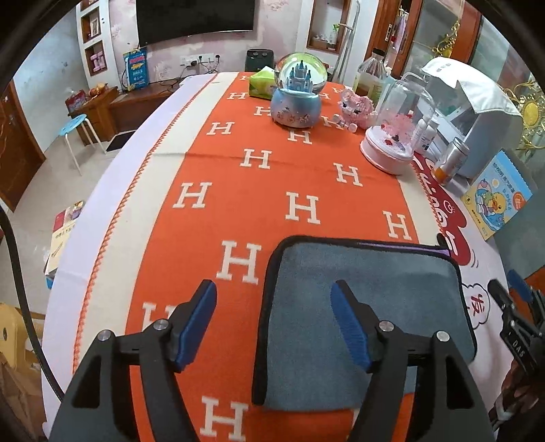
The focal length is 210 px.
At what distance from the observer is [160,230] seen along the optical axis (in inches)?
9.35

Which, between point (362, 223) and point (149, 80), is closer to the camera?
point (362, 223)

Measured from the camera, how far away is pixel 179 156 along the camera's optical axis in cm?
31.1

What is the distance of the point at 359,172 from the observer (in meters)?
0.326

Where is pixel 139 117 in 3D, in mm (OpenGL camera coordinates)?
(-1250, 1080, -1485)

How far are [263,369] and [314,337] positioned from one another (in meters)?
0.056

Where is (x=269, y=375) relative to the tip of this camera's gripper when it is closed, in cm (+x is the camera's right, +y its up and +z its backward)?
(-0.1, -8.4, -1.1)

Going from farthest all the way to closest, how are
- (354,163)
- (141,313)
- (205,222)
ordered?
(354,163)
(205,222)
(141,313)

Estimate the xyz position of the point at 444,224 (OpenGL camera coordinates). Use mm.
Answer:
(322, 12, -291)

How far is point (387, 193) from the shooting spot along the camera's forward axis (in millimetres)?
308

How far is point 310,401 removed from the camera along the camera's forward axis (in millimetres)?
133

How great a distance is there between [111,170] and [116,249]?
0.590 ft

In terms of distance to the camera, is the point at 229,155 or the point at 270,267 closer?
the point at 270,267

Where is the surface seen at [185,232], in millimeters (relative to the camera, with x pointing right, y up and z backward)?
(-104, -2, -239)

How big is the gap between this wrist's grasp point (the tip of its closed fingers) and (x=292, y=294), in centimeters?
7.6

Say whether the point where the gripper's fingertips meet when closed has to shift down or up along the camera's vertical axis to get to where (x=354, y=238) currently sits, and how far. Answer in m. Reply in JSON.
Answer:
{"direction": "up", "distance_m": 0.025}

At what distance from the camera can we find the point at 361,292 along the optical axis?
20.6 cm

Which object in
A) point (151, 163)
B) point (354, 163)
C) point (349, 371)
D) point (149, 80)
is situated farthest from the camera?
point (149, 80)

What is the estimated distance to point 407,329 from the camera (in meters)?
0.181

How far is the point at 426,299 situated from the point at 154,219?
367mm

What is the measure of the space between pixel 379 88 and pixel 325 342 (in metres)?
0.520

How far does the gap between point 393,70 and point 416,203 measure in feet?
1.590

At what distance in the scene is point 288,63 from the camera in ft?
0.931

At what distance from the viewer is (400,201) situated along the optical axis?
0.301 meters

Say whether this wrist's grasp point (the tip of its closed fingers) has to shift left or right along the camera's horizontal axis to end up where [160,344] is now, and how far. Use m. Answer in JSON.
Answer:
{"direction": "left", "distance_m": 0.041}

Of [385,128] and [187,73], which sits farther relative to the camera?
[187,73]

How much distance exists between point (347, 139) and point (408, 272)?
0.288 metres
